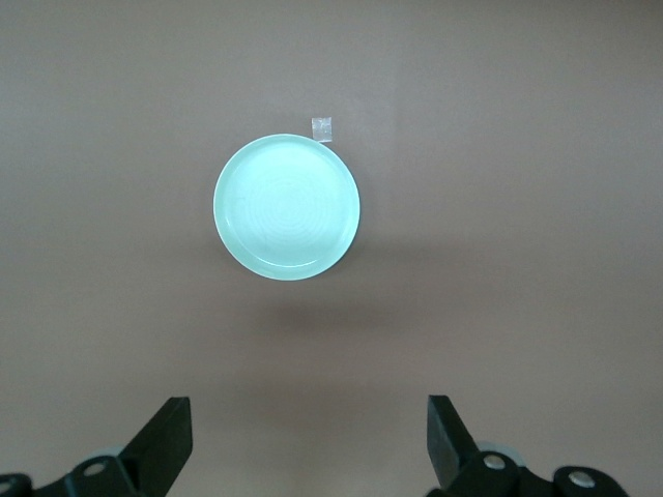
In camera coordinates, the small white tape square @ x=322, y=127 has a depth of 0.504m.
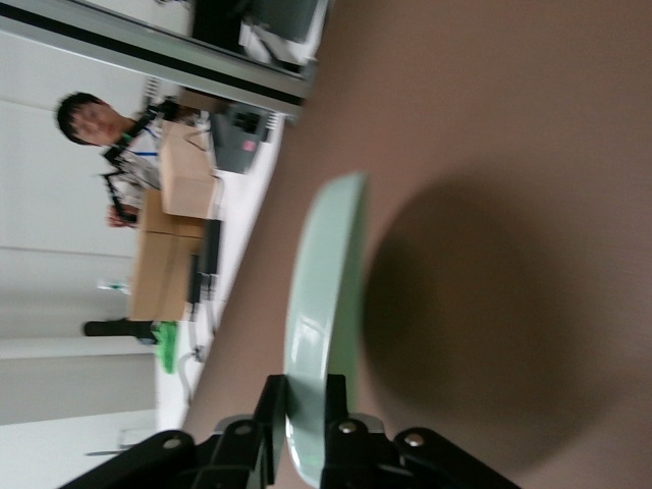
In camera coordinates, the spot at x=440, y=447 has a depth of 0.106m.
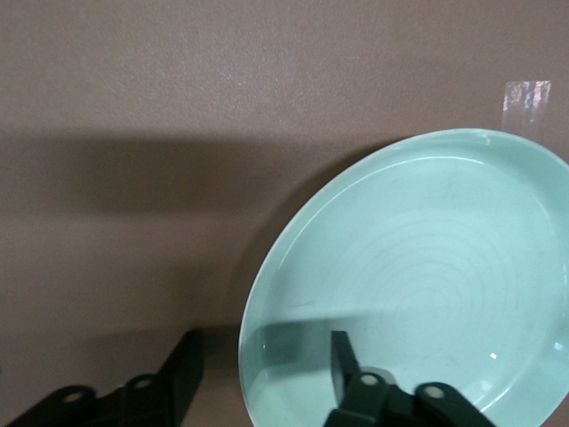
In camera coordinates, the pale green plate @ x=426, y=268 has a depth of 0.166m.
